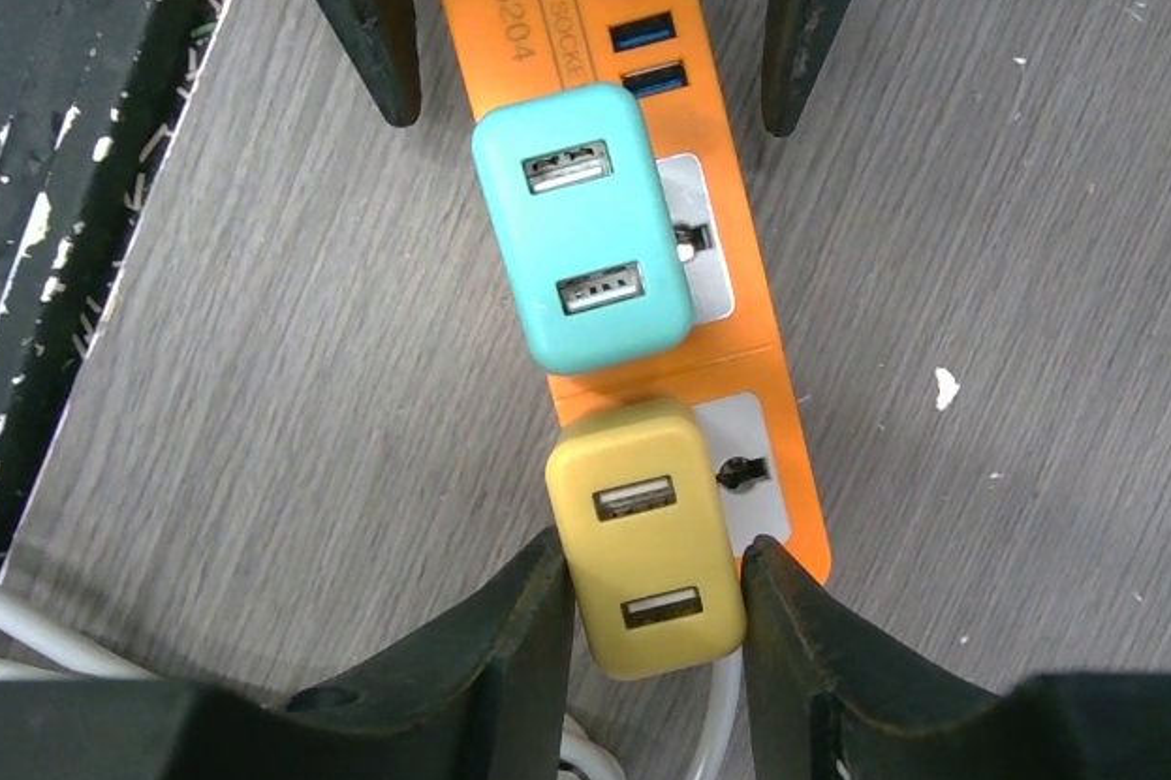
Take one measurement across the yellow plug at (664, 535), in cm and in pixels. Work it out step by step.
Real span ≈ 2.6 cm
Edges: (568, 559), (725, 520)
Span in the image = √((725 − 568)² + (559 − 520)²) = 162 px
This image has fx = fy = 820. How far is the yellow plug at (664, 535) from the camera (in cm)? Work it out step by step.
Depth = focal length × real span ÷ span in the image = 820 × 2.6 ÷ 162 = 13.2 cm
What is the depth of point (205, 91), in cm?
17.9
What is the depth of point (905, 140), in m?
0.199
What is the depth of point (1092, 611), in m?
0.221
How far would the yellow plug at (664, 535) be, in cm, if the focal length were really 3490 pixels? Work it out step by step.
Depth = focal length × real span ÷ span in the image = 3490 × 2.6 ÷ 162 = 56.0 cm
